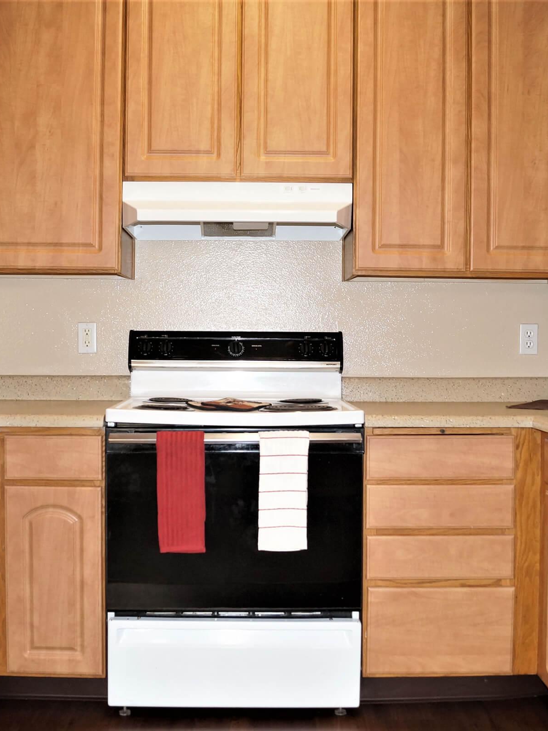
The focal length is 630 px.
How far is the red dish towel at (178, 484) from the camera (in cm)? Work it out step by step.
Endpoints: (180, 430), (181, 553)
True span ≈ 35.3 cm
Apparent span = sqrt((181 - 180)^2 + (553 - 430)^2) = 123 px
Distance from the camera = focal length * true span / apparent span = 630 * 35.3 / 123 = 180.8 cm
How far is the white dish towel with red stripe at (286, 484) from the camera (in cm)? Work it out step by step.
Endpoints: (284, 430), (282, 552)
True span ≈ 35.0 cm
Apparent span = sqrt((284 - 282)^2 + (552 - 430)^2) = 122 px
Distance from the camera = focal length * true span / apparent span = 630 * 35.0 / 122 = 180.7 cm
